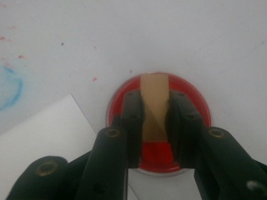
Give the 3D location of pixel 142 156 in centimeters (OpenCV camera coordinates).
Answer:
(0.7, 3.9, 12.4)

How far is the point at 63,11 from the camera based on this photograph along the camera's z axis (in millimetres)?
188

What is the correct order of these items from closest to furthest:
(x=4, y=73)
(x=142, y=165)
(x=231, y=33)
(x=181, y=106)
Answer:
(x=181, y=106)
(x=142, y=165)
(x=4, y=73)
(x=231, y=33)

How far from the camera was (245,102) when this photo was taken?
6.12 inches

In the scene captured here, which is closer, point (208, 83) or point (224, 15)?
point (208, 83)

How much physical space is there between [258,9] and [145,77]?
7.39 inches

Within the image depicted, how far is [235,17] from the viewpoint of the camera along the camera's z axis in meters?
0.191

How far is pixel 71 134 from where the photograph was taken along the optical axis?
0.143 meters

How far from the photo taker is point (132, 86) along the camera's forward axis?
0.142 m

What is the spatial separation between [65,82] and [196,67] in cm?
11.9

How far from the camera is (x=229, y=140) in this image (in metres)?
0.066

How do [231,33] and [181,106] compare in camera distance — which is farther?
[231,33]

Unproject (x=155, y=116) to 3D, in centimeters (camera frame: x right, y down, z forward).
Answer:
(1.2, 0.8, 9.4)

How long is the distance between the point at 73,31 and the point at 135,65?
2.78 inches

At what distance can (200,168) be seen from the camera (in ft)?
0.230

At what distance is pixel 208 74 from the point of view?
16.4cm

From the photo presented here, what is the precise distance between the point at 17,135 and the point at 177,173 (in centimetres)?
12.5
